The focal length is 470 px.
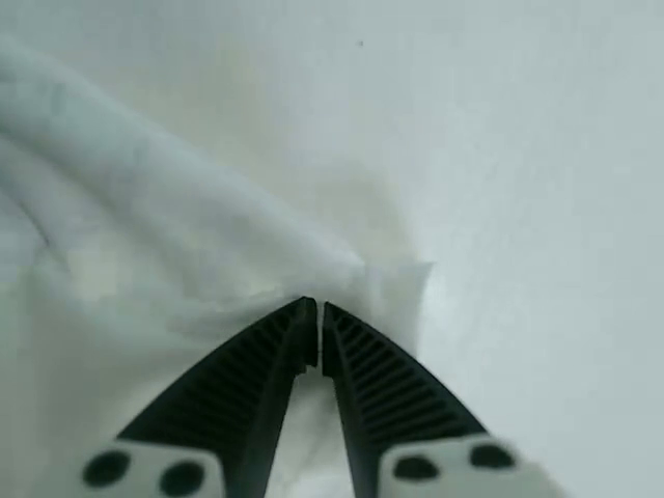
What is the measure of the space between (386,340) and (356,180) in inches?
2.28

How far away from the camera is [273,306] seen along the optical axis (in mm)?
141

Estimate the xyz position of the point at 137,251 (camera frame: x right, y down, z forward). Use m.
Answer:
(-0.059, 0.001, 0.136)

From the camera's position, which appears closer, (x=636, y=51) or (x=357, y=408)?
(x=357, y=408)

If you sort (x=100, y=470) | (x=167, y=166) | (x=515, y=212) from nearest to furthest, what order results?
(x=100, y=470)
(x=167, y=166)
(x=515, y=212)

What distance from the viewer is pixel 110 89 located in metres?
0.137

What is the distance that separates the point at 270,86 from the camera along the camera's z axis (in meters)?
0.142

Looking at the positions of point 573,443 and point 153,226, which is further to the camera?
point 573,443

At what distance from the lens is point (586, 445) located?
0.178 metres

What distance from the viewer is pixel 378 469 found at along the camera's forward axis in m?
0.076

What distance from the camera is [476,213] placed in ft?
0.513

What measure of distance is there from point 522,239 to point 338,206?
64 mm

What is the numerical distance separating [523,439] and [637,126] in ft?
0.386

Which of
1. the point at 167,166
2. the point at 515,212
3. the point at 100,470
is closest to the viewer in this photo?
the point at 100,470

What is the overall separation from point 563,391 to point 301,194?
0.120m

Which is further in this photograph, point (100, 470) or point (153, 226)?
point (153, 226)

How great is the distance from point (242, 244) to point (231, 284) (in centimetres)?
1.3

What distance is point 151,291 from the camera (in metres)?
0.139

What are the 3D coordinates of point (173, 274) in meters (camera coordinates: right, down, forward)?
(-0.049, 0.007, 0.138)

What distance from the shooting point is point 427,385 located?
0.097 metres

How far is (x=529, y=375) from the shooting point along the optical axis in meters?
0.170

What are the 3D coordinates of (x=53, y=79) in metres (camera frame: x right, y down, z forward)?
(-0.081, -0.048, 0.131)
